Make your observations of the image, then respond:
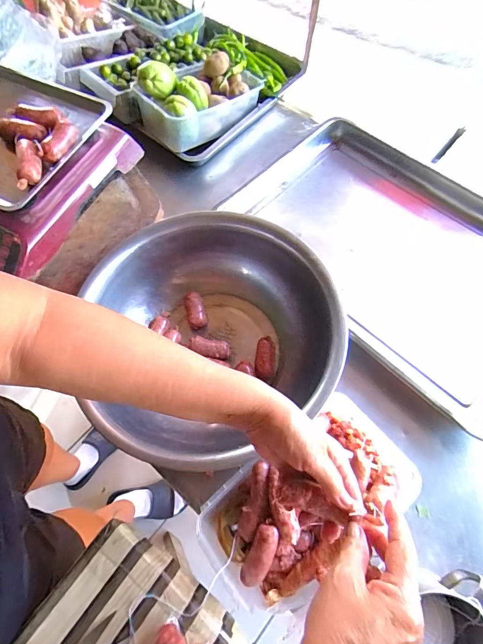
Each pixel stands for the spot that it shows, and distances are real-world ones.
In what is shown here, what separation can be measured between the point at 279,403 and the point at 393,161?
2.038 ft

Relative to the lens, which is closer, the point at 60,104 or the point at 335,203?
the point at 60,104

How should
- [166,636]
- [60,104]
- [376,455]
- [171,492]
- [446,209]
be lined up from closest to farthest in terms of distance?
[166,636] → [376,455] → [60,104] → [446,209] → [171,492]

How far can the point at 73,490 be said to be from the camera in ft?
3.490

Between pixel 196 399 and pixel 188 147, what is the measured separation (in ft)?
1.923

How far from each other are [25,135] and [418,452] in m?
0.721

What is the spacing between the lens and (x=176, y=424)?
0.507m

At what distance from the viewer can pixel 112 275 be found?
0.529 meters

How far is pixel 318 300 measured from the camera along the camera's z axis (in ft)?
1.710

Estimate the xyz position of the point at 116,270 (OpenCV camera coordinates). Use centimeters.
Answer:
(-19.2, -7.9, 53.1)

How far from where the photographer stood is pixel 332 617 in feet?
0.792

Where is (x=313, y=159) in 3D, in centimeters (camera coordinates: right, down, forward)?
(15.4, -34.6, 73.4)

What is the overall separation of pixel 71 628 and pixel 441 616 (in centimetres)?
40.8

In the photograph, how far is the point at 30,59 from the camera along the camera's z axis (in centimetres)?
65.4

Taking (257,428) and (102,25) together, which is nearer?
(257,428)

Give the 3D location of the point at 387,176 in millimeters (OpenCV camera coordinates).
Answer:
(296, -296, 700)

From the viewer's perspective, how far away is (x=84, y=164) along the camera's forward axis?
1.755ft

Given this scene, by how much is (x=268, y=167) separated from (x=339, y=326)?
395 mm

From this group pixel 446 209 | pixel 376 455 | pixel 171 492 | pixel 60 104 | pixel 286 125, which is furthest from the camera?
pixel 171 492

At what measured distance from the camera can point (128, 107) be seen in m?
0.701

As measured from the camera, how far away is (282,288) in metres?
0.573

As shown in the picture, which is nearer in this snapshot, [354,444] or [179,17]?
[354,444]

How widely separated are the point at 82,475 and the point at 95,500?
0.309 feet
